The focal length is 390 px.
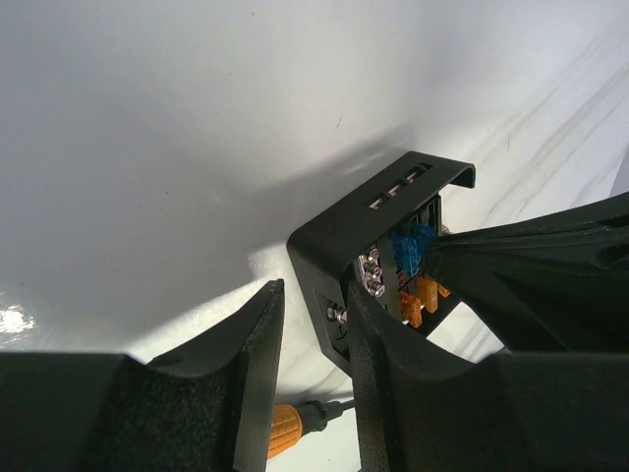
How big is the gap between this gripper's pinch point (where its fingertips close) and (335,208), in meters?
0.038

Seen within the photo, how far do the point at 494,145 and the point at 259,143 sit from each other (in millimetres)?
178

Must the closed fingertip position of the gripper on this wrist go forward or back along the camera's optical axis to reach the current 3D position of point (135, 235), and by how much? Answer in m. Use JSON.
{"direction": "back", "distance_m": 0.031}

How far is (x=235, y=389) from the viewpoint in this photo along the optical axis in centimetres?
6.2

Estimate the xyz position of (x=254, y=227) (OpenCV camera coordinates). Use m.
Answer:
(-0.023, -0.004, 0.147)

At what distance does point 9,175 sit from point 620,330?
0.178 meters

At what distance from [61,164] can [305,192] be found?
85 mm

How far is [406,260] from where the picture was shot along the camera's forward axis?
0.557 ft

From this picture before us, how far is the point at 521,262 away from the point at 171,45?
0.424ft

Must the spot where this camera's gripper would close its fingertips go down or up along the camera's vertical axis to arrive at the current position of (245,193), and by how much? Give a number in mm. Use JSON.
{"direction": "up", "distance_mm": 34}

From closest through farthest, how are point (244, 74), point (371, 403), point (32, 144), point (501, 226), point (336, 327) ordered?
point (371, 403) < point (32, 144) < point (244, 74) < point (501, 226) < point (336, 327)

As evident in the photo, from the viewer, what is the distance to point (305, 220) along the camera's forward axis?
0.163 metres

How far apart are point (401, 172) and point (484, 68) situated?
0.284ft

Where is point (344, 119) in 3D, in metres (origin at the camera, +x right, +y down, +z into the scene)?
(0.012, -0.048, 0.157)

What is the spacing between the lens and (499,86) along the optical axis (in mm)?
226

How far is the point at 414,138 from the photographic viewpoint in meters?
0.190

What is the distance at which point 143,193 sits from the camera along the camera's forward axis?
0.380ft

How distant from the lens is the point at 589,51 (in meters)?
0.294

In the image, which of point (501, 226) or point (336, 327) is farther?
point (336, 327)

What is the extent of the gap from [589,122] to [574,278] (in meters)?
0.314

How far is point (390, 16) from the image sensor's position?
0.502 feet

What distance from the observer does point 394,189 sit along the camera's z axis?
0.173m

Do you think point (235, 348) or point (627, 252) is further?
point (627, 252)

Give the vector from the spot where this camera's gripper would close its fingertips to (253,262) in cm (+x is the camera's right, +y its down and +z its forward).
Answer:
(-1.8, -0.8, 0.3)

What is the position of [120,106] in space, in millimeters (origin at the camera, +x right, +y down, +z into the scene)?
(-53, -36, 104)

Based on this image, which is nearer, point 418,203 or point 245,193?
point 245,193

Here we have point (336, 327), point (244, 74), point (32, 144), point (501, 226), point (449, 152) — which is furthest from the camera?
point (449, 152)
